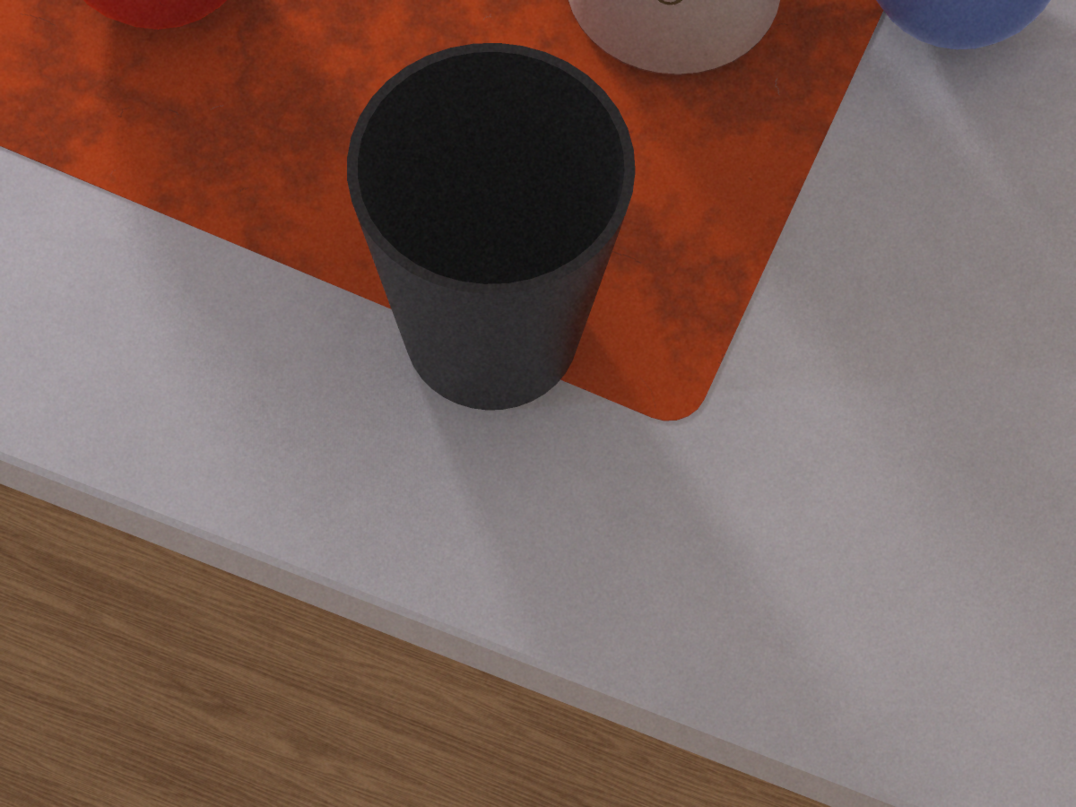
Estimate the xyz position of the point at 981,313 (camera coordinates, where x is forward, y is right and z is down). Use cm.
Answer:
(70.6, 14.4, -2.9)

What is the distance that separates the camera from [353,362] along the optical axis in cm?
69.5

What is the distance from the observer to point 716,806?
5.200 feet

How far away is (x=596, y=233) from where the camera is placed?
64.7 centimetres

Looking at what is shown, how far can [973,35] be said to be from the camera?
27.99 inches

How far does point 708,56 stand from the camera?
2.384 ft

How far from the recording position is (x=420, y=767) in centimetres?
159.3

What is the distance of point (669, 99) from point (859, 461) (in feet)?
0.468

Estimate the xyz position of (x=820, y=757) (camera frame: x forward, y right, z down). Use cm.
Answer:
(64.5, 8.4, 10.5)

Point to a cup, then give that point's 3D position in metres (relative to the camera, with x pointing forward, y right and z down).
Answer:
(490, 211), at (0.685, -0.015, -0.060)

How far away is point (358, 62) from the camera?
0.739 meters

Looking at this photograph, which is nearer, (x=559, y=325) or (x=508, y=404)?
(x=559, y=325)

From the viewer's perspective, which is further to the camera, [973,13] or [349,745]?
[349,745]

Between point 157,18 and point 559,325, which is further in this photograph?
point 157,18

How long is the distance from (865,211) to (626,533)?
14.0 centimetres

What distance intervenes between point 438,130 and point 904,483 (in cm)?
18.3

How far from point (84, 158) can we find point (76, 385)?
82 mm

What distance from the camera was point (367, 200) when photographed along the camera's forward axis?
615 mm
